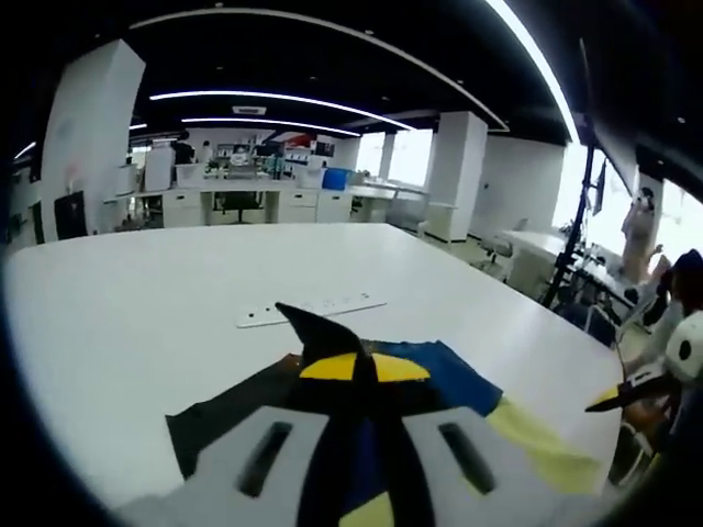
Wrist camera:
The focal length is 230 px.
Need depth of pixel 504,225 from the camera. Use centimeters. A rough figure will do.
396 centimeters or so.

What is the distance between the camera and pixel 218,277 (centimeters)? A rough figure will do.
Estimated at 45 centimeters.

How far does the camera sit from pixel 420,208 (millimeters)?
2635 millimeters, roughly.

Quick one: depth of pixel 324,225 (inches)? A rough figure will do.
About 38 inches.

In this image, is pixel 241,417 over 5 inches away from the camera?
Yes.

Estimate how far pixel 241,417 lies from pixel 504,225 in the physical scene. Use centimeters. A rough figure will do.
About 489 centimeters.

